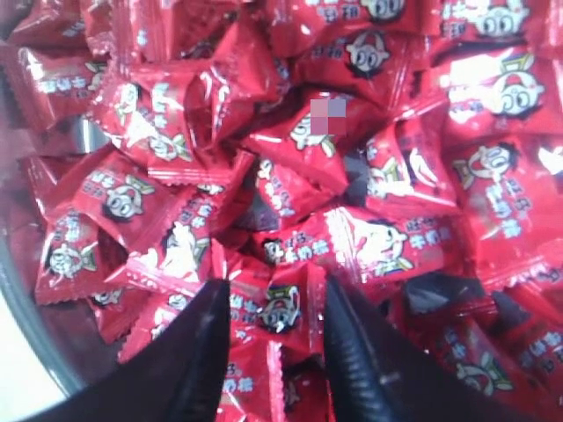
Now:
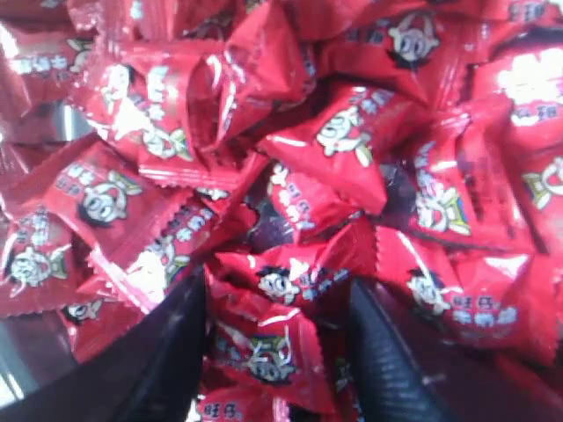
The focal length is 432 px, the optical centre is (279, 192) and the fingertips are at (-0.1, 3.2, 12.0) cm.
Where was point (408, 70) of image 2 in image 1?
[365, 79]
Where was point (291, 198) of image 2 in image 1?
[274, 189]
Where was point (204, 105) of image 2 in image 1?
[199, 113]
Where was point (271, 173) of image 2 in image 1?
[258, 169]
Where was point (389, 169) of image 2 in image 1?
[352, 160]
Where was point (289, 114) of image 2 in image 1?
[270, 118]
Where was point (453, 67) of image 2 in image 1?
[402, 74]
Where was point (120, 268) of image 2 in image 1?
[141, 255]
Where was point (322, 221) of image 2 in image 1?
[300, 209]
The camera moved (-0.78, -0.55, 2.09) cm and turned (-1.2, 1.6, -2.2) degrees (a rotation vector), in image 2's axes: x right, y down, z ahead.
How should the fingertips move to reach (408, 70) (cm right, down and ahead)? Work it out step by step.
In image 1: (365, 79)
Lens distortion: small
Without the rotation = (365, 79) rotated by (1.2, -1.6, 2.2) degrees = (357, 73)
Shift in x = 357 - 408 = -51 px
Pixels from centre = 357 - 279 = 78 px
Depth = (focal length · move right - pixels from centre · move ahead) / shift = (432 · (-0.78) - 78 · 2.09) / (-51) = (-336.96 - 163.02) / (-51) = -499.98 / (-51) = 9.8 cm
Right of the camera = (x - centre x) · depth / focal length = (408 - 279) · 9.8 / 432 = 2.9 cm
Down from the camera = (y - centre y) · depth / focal length = (70 - 192) · 9.8 / 432 = -2.8 cm
From the fingertips = (right, down, depth) - fingertips = (2.9, -2.8, 9.8) - (-0.1, 3.2, 12.0) = (3.0, -6.0, -2.2) cm
If I closed now, would that point be between the fingertips? no
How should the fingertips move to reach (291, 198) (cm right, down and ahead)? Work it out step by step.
In image 1: (274, 189)
Lens distortion: small
Without the rotation = (274, 189) rotated by (1.2, -1.6, 2.2) degrees = (262, 180)
Shift in x = 262 - 291 = -29 px
Pixels from centre = 262 - 279 = -17 px
Depth = (focal length · move right - pixels from centre · move ahead) / shift = (432 · (-0.78) - (-17) · 2.09) / (-29) = (-336.96 - (-35.53)) / (-29) = -301.43 / (-29) = 10.4 cm
Right of the camera = (x - centre x) · depth / focal length = (291 - 279) · 10.4 / 432 = 0.3 cm
Down from the camera = (y - centre y) · depth / focal length = (198 - 192) · 10.4 / 432 = 0.1 cm
From the fingertips = (right, down, depth) - fingertips = (0.3, 0.1, 10.4) - (-0.1, 3.2, 12.0) = (0.4, -3.1, -1.6) cm
If I closed now, would that point be between the fingertips? no
